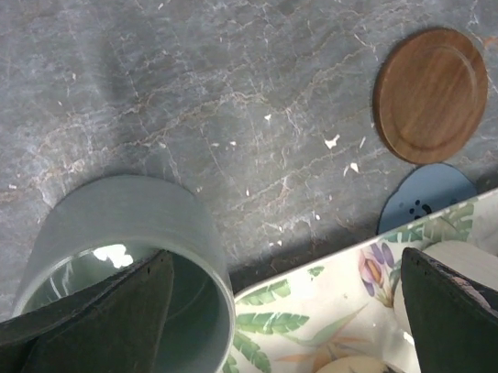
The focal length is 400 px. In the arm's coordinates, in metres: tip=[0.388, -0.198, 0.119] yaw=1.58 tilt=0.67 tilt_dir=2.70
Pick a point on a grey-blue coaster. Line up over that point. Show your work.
Grey-blue coaster: pixel (436, 186)
Spot straight below the gripper: (230, 189)
Gap right in the image: about 0.154 m
Gap up in the image: about -0.011 m
Image right, in the arm's axes = (cos(yaw), sin(yaw)) = (cos(1.58), sin(1.58)) = (-0.009, 1.000)
Image up, in the arm's axes = (-sin(yaw), cos(yaw)) = (-1.000, -0.009)
Move = gap right * image right + gap up * image up = 0.154 * (-0.009, 1.000) + (-0.011) * (-1.000, -0.009) = (0.010, 0.154) m
New position = tip + move = (0.388, -0.198) + (0.010, 0.154) = (0.398, -0.044) m
Length of the move = sqrt(0.010^2 + 0.154^2) = 0.154 m
Lined up before the move (within 0.02 m)? 0.154 >= 0.02, so no
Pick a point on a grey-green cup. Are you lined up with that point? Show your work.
Grey-green cup: pixel (130, 215)
Spot straight below the gripper: (230, 189)
Gap right in the image: about -0.055 m
Gap up in the image: about 0.009 m, ignoring height (the point only appears below the landing spot because of the viewpoint)
Image right, in the arm's axes = (cos(yaw), sin(yaw)) = (cos(1.58), sin(1.58)) = (-0.009, 1.000)
Image up, in the arm's axes = (-sin(yaw), cos(yaw)) = (-1.000, -0.009)
Move = gap right * image right + gap up * image up = -0.055 * (-0.009, 1.000) + 0.009 * (-1.000, -0.009) = (-0.009, -0.055) m
New position = tip + move = (0.388, -0.198) + (-0.009, -0.055) = (0.379, -0.253) m
Length of the move = sqrt((-0.009)^2 + (-0.055)^2) = 0.056 m
Lined up (within 0.02 m)? 0.056 >= 0.02, so no
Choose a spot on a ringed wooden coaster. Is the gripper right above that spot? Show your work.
Ringed wooden coaster: pixel (430, 94)
Spot straight below the gripper: (230, 189)
Gap right in the image: about 0.137 m
Gap up in the image: about 0.055 m
Image right, in the arm's axes = (cos(yaw), sin(yaw)) = (cos(1.58), sin(1.58)) = (-0.009, 1.000)
Image up, in the arm's axes = (-sin(yaw), cos(yaw)) = (-1.000, -0.009)
Move = gap right * image right + gap up * image up = 0.137 * (-0.009, 1.000) + 0.055 * (-1.000, -0.009) = (-0.056, 0.137) m
New position = tip + move = (0.388, -0.198) + (-0.056, 0.137) = (0.332, -0.061) m
Length of the move = sqrt((-0.056)^2 + 0.137^2) = 0.148 m
Lined up (within 0.02 m)? 0.148 >= 0.02, so no
